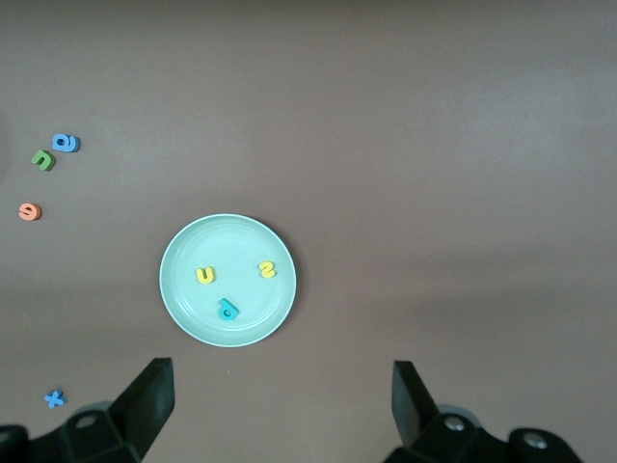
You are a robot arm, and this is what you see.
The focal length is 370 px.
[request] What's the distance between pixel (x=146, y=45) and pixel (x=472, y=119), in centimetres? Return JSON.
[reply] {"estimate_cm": 47.8}
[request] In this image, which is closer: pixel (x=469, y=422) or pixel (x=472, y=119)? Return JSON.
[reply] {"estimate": "pixel (x=469, y=422)"}
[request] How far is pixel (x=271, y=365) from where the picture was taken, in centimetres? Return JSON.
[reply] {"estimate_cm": 58.1}
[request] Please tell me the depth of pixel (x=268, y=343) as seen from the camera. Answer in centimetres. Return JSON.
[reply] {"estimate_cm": 57.7}
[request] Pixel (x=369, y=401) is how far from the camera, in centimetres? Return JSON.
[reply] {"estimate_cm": 58.6}
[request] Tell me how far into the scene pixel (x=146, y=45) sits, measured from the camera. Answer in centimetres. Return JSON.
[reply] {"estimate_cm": 52.5}
